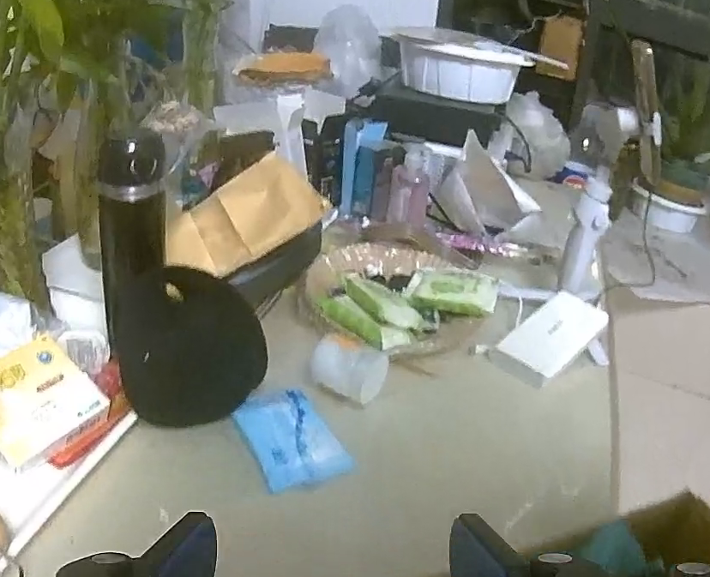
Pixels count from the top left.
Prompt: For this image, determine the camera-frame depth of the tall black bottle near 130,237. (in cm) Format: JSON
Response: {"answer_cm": 55.5}

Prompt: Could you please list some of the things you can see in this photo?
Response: I can see green packets in a basket, a dark flask, a rounded black object, a blue packet, a translucent cup-like container, a white device, a brown envelope and some green plants.

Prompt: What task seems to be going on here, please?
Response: The gripper seems to be positioned over a cluttered table, perhaps to pick up or tidy an item, though the exact task isn't clear.

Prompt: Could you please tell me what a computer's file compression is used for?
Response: File compression is used to make files smaller so they take up less storage and transfer faster.

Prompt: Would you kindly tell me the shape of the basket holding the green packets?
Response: The basket is round and shallow.

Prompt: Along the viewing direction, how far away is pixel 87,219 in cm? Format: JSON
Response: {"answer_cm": 77.9}

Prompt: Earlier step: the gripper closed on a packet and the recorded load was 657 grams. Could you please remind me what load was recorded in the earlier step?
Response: The recorded load was 657 grams.

